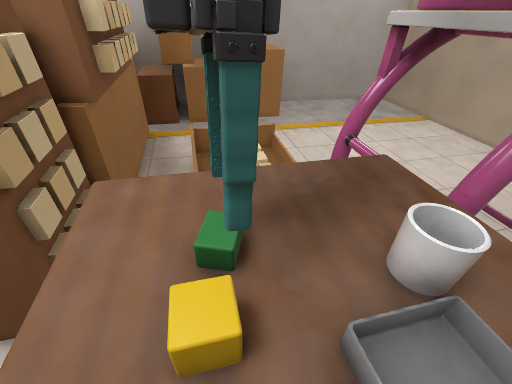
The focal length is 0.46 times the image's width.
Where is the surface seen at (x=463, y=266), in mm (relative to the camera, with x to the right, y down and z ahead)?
(164, 59, 194)

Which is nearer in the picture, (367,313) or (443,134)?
(367,313)

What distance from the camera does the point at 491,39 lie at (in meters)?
2.33

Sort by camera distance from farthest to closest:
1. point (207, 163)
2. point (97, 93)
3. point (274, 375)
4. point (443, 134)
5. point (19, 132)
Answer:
point (443, 134)
point (207, 163)
point (97, 93)
point (19, 132)
point (274, 375)

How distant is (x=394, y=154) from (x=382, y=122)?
2.728 ft

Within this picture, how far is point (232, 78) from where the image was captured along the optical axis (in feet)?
0.36

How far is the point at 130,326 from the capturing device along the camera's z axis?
0.639 feet

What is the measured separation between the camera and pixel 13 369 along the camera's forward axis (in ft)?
0.56

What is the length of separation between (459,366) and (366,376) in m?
0.08

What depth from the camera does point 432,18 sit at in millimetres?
451

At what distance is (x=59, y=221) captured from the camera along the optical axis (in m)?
0.84

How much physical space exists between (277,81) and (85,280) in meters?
2.82

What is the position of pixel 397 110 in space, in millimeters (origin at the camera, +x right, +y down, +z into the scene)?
(1889, -1088, 3287)

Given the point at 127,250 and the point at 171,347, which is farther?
the point at 127,250

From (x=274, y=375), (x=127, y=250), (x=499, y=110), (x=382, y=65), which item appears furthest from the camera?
(x=499, y=110)

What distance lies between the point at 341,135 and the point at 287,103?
2.90 metres

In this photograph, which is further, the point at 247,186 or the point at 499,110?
the point at 499,110

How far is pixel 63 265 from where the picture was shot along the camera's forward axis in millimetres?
238

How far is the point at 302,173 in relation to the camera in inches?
15.46

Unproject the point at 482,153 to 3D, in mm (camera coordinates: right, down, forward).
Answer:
(2117, -360, 2301)

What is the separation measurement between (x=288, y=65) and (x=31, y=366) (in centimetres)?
355.8

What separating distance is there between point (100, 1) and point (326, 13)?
279.0 cm

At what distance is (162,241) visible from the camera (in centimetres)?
26.7
